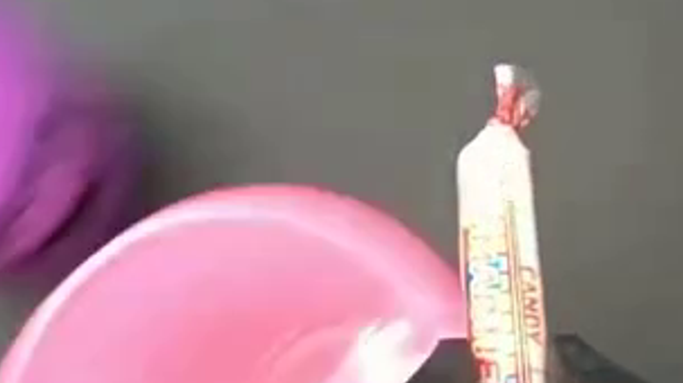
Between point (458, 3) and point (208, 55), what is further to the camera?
point (208, 55)

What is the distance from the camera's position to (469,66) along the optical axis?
0.320 m

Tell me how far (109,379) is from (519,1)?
224 millimetres

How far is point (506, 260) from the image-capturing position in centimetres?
11.1

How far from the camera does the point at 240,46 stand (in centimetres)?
35.8

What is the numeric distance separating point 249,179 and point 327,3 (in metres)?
0.089

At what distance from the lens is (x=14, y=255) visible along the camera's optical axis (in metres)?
0.320

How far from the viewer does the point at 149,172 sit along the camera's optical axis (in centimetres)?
35.6

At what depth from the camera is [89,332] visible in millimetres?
225

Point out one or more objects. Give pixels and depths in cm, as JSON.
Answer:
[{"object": "thin pinkish-white candy stick", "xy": [503, 294], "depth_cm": 10.7}]

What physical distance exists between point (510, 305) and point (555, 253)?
7.59 inches

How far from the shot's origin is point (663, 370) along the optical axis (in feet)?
0.863

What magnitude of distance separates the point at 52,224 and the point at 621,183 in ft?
0.785

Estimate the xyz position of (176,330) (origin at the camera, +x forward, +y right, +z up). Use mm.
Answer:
(239, -52, -45)

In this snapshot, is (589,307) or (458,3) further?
(458,3)

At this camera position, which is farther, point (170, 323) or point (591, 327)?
point (591, 327)

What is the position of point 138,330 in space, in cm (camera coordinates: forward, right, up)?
(23.3, -6.2, -4.3)

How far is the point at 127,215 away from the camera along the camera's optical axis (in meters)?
0.355
